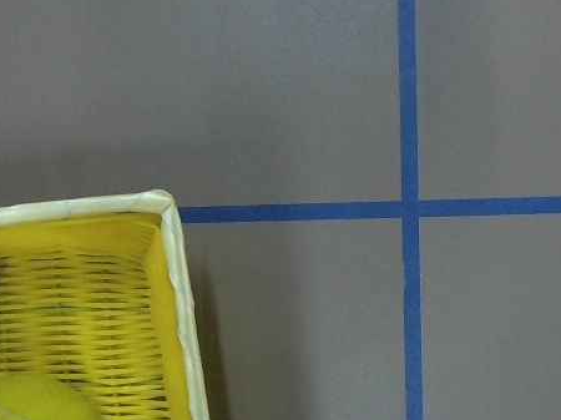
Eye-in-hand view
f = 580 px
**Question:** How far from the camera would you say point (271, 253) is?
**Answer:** The camera sees point (271, 253) at a depth of 34.7 centimeters.

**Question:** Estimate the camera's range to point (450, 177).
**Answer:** From the lens, point (450, 177) is about 33.8 centimeters away.

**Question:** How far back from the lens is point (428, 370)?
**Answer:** In this image, the depth of point (428, 370) is roughly 33.5 centimeters.

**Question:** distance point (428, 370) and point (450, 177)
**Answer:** Between point (428, 370) and point (450, 177), the distance is 11.6 centimeters.

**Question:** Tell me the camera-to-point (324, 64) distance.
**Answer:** From where the picture was taken, point (324, 64) is about 34.8 centimeters away.

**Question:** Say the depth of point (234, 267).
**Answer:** The estimated depth of point (234, 267) from the camera is 34.9 centimeters.

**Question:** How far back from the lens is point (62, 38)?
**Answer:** In this image, the depth of point (62, 38) is roughly 36.7 centimeters.

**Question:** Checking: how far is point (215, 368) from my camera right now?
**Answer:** The camera sees point (215, 368) at a depth of 34.8 centimeters.

